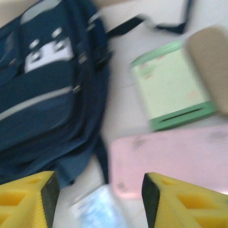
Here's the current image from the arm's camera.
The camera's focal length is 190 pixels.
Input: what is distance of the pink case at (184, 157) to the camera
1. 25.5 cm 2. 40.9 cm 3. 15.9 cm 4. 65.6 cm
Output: 1
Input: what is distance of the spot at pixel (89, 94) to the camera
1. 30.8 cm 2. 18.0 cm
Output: 1
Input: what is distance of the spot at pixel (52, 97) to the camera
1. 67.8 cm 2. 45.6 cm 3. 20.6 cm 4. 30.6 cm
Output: 4
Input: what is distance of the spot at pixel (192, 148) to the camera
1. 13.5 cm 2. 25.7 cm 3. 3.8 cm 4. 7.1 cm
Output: 2
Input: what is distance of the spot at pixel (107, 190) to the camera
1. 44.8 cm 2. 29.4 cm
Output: 2
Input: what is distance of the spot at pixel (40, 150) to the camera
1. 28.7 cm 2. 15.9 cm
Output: 1
